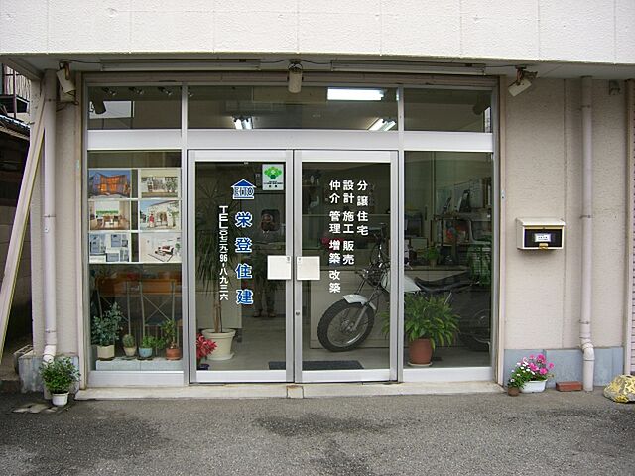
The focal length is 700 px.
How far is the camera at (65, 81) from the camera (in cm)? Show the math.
Opposite edges: (60, 64), (71, 95)
Actual span ≈ 25.9 cm
Span in pixels = √((71 - 60)² + (95 - 64)²) = 33 px
Depth = focal length · actual span / span in pixels = 700 · 25.9 / 33 = 549.4 cm
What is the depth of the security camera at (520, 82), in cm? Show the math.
Opposite edges: (526, 69), (512, 97)
Actual span ≈ 25.2 cm
Span in pixels = √((526 - 512)² + (97 - 69)²) = 31 px
Depth = focal length · actual span / span in pixels = 700 · 25.2 / 31 = 569.0 cm
